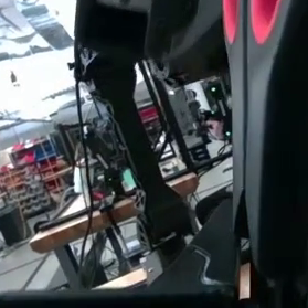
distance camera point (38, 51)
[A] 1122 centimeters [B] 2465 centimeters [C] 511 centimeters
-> [C]
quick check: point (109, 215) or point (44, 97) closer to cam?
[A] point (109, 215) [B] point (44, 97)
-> [A]
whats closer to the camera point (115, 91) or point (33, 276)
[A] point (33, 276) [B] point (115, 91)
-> [B]
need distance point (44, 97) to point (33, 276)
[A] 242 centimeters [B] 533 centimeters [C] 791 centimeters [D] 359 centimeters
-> [A]
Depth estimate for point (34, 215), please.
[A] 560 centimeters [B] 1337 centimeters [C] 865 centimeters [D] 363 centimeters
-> [A]
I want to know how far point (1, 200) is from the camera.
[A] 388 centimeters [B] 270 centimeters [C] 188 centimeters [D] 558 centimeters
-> [D]
